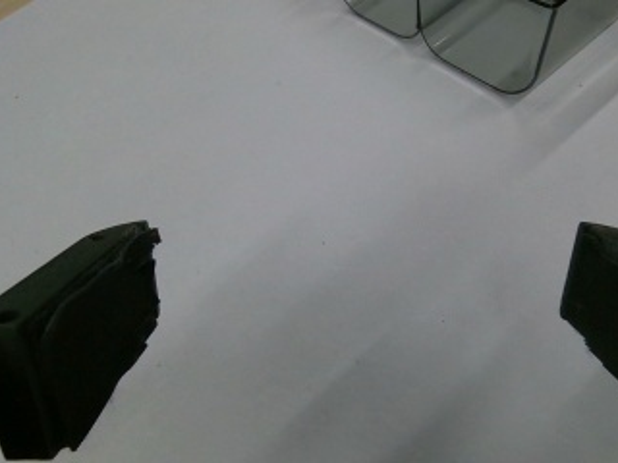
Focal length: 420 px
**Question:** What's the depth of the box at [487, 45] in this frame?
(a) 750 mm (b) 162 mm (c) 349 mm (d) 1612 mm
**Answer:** (b) 162 mm

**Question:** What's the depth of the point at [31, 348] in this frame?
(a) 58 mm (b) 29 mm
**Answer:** (a) 58 mm

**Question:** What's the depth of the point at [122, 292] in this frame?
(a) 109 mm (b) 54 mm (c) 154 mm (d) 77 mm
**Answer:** (d) 77 mm

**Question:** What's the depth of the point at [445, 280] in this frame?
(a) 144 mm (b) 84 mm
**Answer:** (a) 144 mm

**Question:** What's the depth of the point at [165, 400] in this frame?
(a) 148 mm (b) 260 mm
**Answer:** (a) 148 mm

